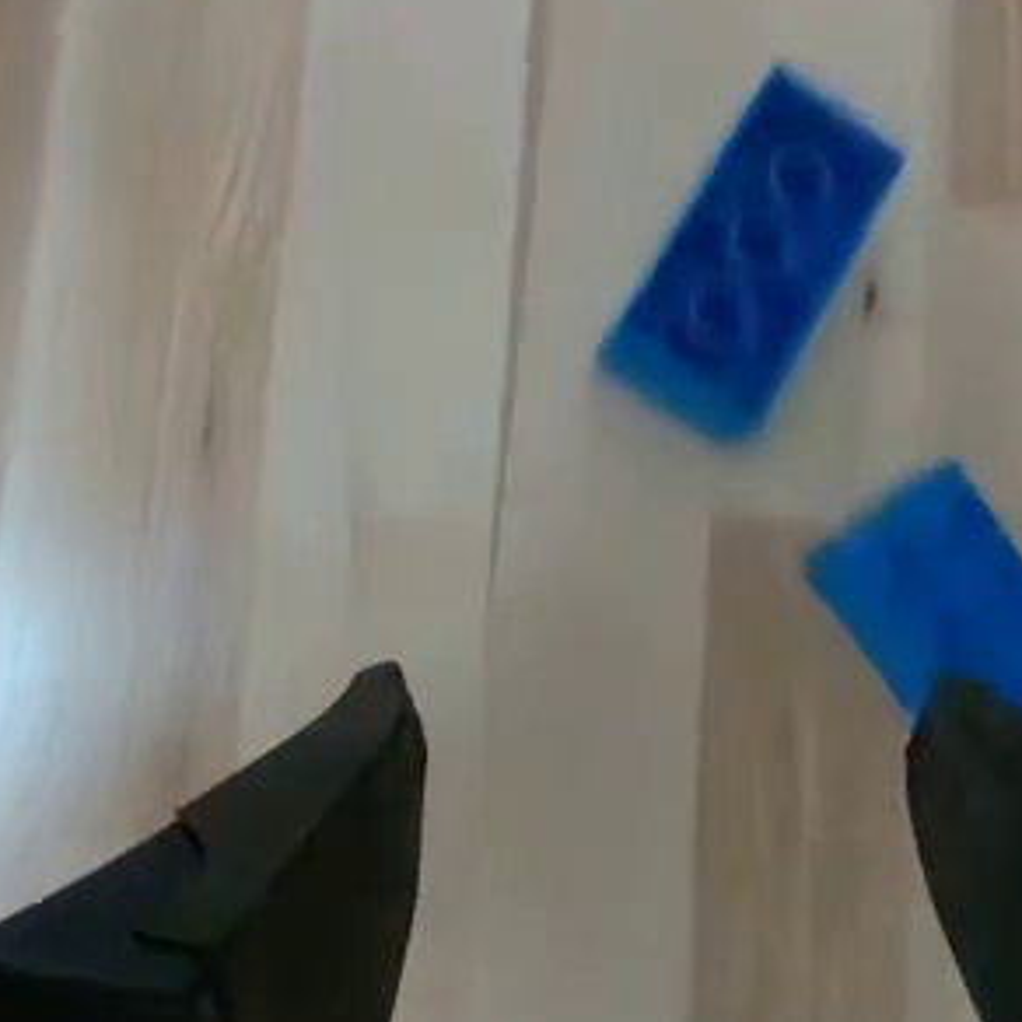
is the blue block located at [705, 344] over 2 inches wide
no
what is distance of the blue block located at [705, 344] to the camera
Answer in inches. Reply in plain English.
The distance between the lens and the blue block located at [705, 344] is 8 inches.
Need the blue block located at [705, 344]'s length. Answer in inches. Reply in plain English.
Judging from the image, the blue block located at [705, 344] is about 3 inches long.
